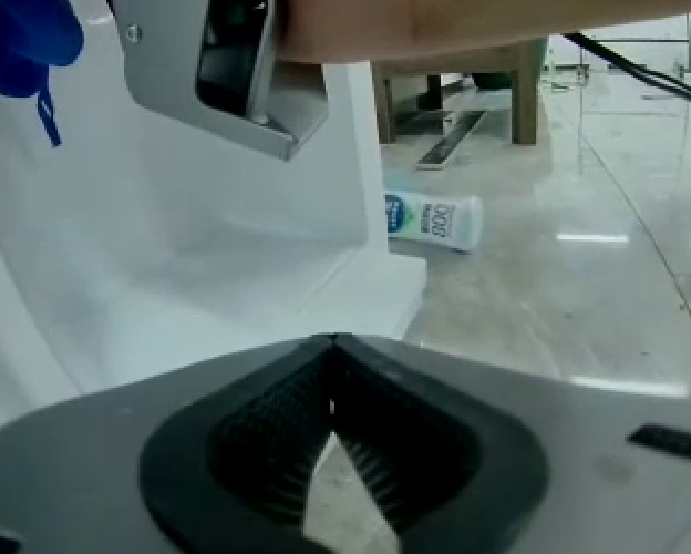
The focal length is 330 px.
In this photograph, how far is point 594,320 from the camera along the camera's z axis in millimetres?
282

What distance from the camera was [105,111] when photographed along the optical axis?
0.677 ft

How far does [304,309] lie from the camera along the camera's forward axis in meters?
0.262

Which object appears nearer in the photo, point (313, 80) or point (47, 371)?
point (47, 371)

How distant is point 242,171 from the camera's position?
11.76 inches

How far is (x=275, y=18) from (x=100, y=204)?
0.232 meters

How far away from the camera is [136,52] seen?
3.32 inches

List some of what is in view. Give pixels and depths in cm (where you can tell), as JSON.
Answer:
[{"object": "bottle", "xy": [439, 222], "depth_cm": 39.2}, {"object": "cloth", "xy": [18, 9]}]

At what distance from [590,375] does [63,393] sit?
12.49 inches

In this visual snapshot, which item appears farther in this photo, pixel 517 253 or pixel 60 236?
pixel 517 253

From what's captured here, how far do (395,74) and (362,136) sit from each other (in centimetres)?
71.1

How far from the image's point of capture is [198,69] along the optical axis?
8.8 cm

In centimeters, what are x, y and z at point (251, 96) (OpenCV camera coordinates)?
(-3.2, -6.0, 9.9)

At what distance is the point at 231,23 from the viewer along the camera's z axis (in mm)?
86

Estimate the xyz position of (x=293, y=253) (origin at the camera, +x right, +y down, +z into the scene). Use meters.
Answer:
(-0.047, -0.020, 0.306)

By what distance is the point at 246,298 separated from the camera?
268mm

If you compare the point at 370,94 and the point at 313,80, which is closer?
the point at 313,80

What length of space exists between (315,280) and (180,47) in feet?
0.706
